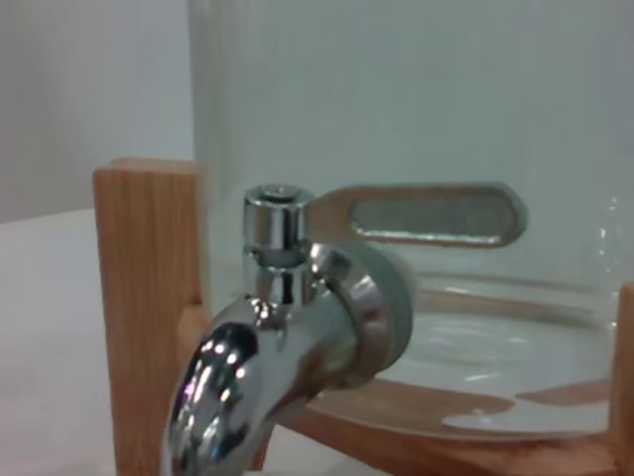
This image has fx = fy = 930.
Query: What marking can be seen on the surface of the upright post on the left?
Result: It has fine grain lines running up and down it.
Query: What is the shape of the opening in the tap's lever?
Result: It is a long slot with rounded ends.
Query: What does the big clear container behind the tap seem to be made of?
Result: Clear glass or plastic
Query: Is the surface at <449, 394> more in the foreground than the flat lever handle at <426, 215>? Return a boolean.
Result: false
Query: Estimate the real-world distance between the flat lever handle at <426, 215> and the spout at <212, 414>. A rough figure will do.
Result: approximately 2 inches
